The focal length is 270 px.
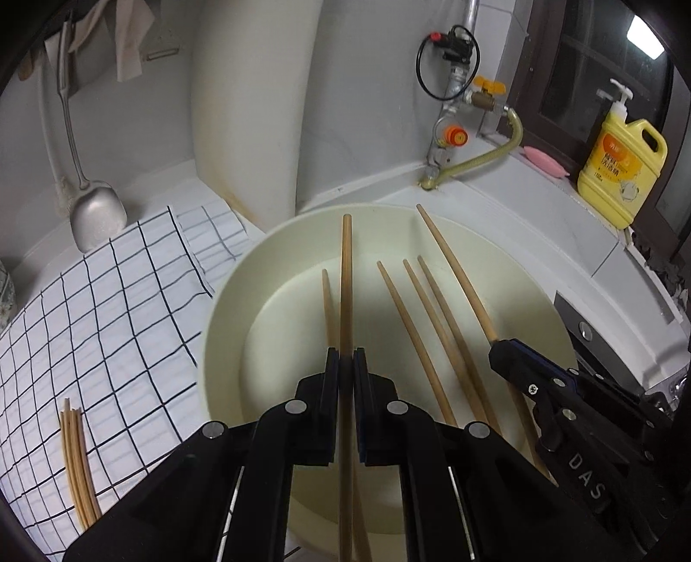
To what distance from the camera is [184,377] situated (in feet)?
0.63

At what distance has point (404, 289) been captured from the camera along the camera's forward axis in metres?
0.26

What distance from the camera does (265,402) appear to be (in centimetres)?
17.5

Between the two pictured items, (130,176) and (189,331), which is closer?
(189,331)

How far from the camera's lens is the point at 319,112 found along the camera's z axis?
0.23 meters

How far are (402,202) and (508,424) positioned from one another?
36.5 cm

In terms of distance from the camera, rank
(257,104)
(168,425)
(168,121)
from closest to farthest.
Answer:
(168,425) < (257,104) < (168,121)

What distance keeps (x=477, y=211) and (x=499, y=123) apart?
22.5 centimetres

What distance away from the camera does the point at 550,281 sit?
14.17 inches

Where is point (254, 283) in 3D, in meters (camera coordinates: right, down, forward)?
(-0.072, -0.004, 0.201)

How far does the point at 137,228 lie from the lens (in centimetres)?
26.4

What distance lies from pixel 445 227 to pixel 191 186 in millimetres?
413

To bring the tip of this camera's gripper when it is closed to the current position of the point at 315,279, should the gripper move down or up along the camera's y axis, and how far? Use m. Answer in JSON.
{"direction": "up", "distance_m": 0.044}

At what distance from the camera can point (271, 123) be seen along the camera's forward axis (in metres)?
0.22

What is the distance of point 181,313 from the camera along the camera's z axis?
0.23 metres

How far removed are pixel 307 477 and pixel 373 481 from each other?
0.151ft

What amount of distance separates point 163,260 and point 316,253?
19.5 centimetres

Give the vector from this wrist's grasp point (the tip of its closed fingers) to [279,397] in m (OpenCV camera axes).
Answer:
(-0.049, 0.045, 0.050)

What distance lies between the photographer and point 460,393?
19.7 cm

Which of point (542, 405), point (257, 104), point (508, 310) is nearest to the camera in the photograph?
point (542, 405)

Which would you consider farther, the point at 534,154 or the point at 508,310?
the point at 534,154

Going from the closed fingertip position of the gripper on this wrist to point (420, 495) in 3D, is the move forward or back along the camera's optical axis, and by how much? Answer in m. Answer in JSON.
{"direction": "back", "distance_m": 0.085}

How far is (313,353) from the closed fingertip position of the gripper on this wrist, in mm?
83

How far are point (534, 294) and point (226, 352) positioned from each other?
0.28 meters

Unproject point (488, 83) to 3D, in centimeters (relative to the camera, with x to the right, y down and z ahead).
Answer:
(21.9, -31.6, 26.8)

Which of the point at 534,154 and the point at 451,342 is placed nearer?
the point at 451,342

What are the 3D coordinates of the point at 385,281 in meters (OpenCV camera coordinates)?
(0.040, -0.008, 0.263)
